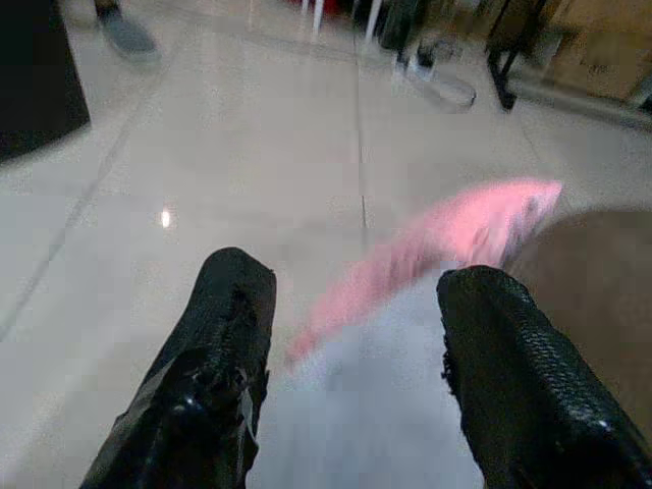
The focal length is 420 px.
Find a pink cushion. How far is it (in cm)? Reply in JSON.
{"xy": [479, 226], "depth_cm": 42.3}
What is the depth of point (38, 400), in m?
0.566
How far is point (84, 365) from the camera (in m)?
0.608
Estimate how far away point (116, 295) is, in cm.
69.1
